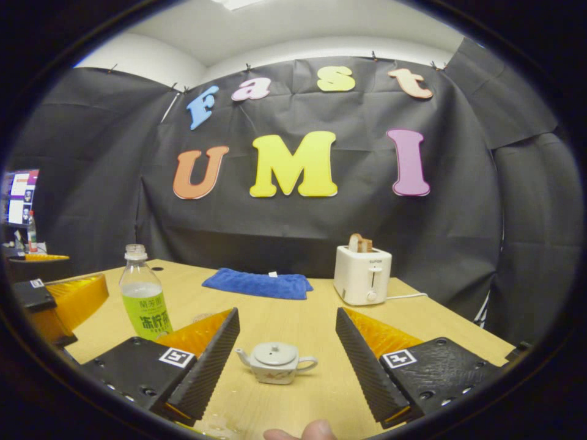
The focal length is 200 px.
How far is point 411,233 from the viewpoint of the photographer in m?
0.644

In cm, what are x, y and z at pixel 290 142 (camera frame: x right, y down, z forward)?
(-1.1, -38.2, 78.2)

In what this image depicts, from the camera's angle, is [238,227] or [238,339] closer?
[238,339]

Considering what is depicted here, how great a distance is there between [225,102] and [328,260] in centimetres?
111.8

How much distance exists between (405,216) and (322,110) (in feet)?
2.081

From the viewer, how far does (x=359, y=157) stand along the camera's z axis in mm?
698

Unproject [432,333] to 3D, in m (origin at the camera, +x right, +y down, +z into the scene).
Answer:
(0.292, 0.264, 0.256)

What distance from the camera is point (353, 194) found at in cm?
69.8

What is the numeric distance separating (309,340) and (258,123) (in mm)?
973

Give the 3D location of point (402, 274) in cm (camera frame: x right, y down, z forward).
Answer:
(44.3, 24.7, 67.2)

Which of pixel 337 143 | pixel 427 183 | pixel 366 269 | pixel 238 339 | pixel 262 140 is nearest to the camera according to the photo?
pixel 238 339

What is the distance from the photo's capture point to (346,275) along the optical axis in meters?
0.514

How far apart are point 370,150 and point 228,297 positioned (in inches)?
30.51

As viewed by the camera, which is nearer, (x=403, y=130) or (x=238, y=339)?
(x=238, y=339)

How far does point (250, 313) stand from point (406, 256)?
1.992ft

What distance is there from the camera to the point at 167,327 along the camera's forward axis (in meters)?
0.179

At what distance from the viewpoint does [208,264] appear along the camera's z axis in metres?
0.820

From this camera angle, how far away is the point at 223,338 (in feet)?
0.320

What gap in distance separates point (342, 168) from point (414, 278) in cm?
58.0

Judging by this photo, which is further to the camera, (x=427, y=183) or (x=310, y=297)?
(x=427, y=183)

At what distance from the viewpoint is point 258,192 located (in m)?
0.798

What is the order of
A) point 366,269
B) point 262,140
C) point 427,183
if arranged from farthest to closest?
point 262,140, point 427,183, point 366,269

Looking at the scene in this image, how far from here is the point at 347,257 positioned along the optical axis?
0.525 m
